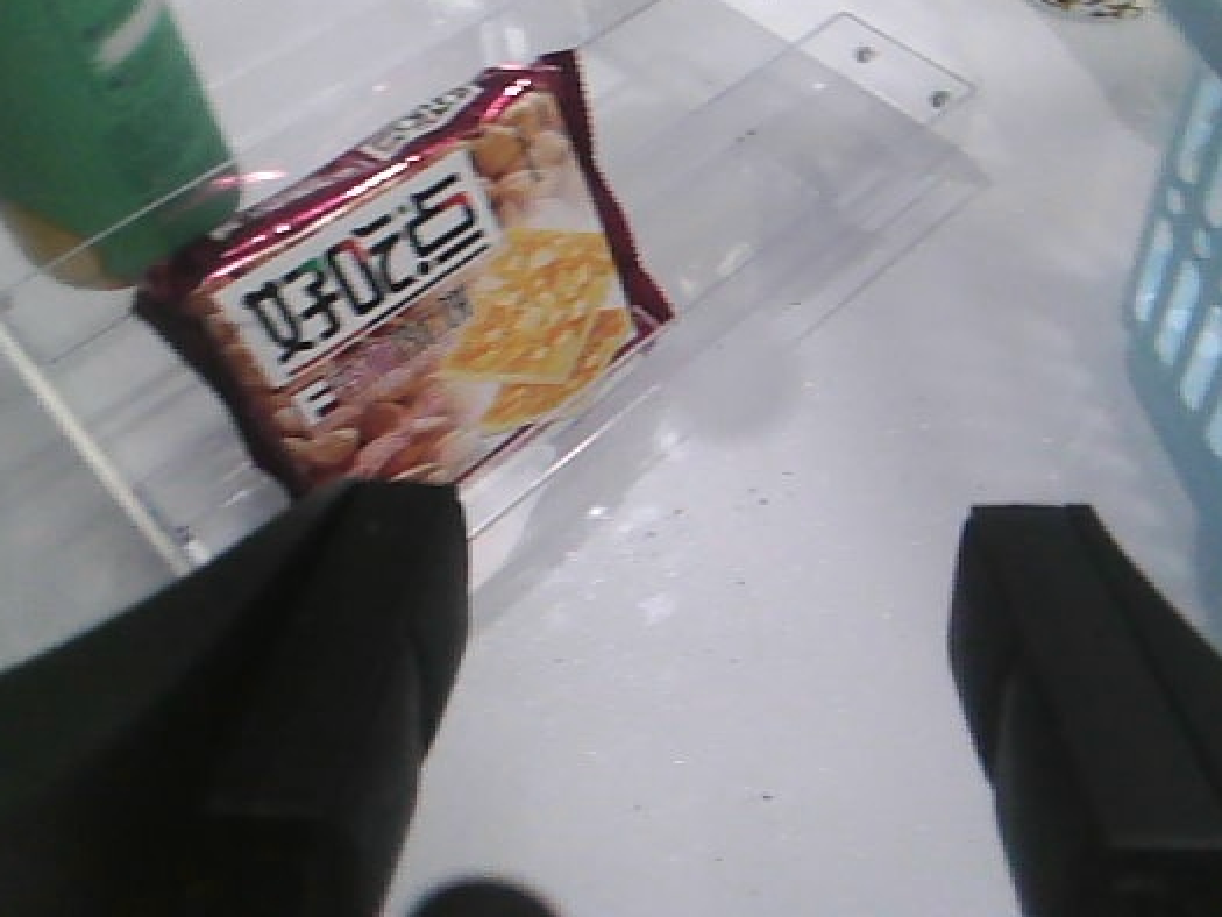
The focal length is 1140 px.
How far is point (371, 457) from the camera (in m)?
0.357
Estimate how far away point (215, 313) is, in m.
0.309
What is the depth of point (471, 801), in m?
0.342
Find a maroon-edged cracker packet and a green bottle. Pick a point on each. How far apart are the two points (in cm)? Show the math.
Maroon-edged cracker packet: at (434, 299), depth ~ 35.0 cm
Green bottle: at (98, 119), depth ~ 29.8 cm
Offset in the image plane ~ 8.6 cm
Depth offset = 35.0 - 29.8 = 5.2 cm
Straight-line distance = sqrt(offset in the image plane**2 + depth offset**2) = sqrt(8.6**2 + 5.2**2) = 10.0 cm
